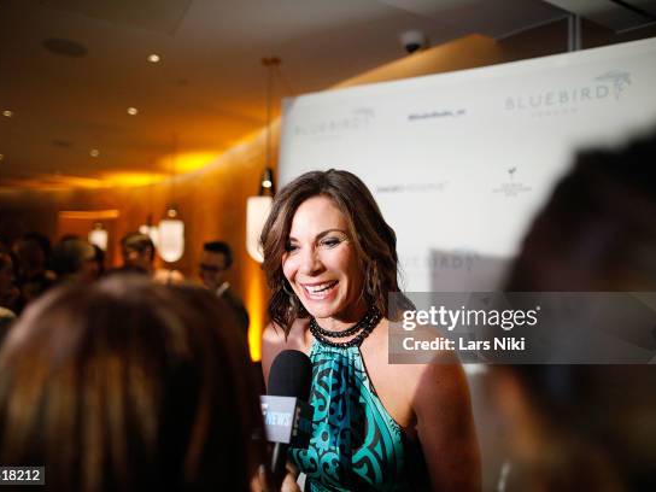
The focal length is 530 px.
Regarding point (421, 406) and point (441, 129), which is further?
point (441, 129)

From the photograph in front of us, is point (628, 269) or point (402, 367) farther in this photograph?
point (628, 269)

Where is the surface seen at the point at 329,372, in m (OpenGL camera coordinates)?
(0.00, -0.33, -1.38)

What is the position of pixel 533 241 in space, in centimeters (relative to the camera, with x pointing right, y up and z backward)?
(92, 2, -237)

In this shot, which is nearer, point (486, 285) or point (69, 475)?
point (69, 475)

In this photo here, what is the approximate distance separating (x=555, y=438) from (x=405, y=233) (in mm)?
1151

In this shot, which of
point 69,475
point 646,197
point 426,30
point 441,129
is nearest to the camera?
point 69,475

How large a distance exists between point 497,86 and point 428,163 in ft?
1.53

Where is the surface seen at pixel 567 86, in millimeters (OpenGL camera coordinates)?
(1052, 702, -2331)

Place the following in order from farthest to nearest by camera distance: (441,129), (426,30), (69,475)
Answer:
(426,30)
(441,129)
(69,475)

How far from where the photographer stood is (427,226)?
260cm

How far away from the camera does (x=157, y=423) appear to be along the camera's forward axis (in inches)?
18.7

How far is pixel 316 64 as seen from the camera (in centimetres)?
416

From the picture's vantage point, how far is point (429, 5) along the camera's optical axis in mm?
3132

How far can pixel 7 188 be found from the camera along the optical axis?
2737mm

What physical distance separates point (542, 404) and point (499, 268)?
0.64 metres

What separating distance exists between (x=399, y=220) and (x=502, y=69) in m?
0.85

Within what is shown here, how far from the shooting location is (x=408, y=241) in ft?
8.63

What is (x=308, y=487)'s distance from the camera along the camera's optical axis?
4.67ft

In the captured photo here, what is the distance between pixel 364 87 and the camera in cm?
272

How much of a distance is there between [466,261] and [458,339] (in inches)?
14.6

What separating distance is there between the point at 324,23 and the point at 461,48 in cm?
105

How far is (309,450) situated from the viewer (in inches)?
53.2
